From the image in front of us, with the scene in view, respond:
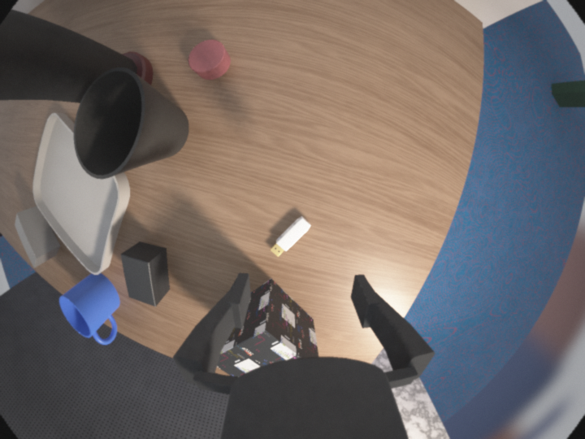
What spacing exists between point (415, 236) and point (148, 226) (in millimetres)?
348

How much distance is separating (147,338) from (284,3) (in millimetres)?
559

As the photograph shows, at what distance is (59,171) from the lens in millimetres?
210

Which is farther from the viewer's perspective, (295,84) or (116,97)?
(295,84)

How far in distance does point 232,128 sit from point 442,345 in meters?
2.226

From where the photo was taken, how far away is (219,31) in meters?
0.180

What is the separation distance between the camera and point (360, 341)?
0.299 metres

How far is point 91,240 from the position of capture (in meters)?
0.243

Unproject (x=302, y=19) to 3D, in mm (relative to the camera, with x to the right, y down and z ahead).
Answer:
(12, -233, 178)

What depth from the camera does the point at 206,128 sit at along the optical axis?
0.700 ft

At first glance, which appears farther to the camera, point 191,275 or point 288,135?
point 191,275

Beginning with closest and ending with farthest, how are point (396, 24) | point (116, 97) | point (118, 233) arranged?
point (116, 97)
point (396, 24)
point (118, 233)

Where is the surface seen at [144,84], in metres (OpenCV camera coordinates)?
(-0.108, -0.099, 0.112)

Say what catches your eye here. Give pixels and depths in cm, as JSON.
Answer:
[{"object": "box", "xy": [269, 332], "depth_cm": 17.6}, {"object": "tray", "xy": [78, 197], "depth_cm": 22.4}, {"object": "block", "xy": [49, 233], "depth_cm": 22.8}, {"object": "mug", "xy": [92, 306], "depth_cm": 20.9}, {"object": "cup", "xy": [119, 123], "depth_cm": 16.2}, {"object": "USB stick", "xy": [290, 236], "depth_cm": 23.7}]

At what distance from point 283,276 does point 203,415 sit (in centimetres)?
56.3

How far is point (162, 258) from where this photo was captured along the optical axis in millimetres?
241

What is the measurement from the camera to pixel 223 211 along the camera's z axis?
9.41 inches

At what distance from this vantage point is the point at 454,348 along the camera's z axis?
145.3 cm
